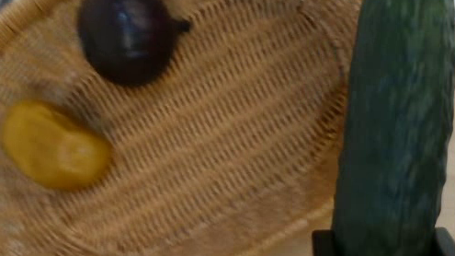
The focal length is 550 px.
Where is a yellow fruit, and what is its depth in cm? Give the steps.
Position in the image: (55, 147)
Endpoints: (6, 117), (101, 180)
Apparent size = sqrt((101 - 6)^2 + (180 - 117)^2) = 114 px
Actual size ≈ 8.6 cm
Distance = focal length * actual size / apparent size = 550 * 8.6 / 114 = 41.5 cm
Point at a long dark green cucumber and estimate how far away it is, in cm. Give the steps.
Position in the image: (394, 128)
Endpoints: (344, 138), (447, 149)
Apparent size = sqrt((447 - 344)^2 + (149 - 138)^2) = 104 px
Actual size ≈ 3.0 cm
Distance = focal length * actual size / apparent size = 550 * 3.0 / 104 = 15.9 cm
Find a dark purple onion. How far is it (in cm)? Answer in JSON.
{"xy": [127, 29], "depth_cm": 39.9}
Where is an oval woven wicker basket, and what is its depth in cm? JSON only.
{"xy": [232, 157], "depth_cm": 43.8}
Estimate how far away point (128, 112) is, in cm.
46.7
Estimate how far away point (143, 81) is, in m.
0.429
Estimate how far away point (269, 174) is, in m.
0.429
